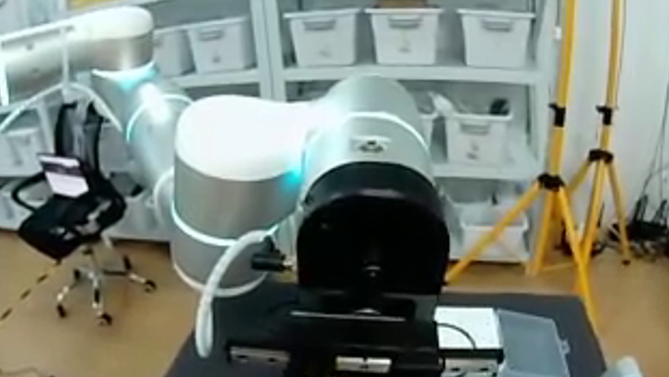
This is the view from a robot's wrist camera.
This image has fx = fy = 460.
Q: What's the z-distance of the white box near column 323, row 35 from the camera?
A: 5.6ft
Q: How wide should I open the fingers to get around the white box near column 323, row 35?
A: 0.8ft
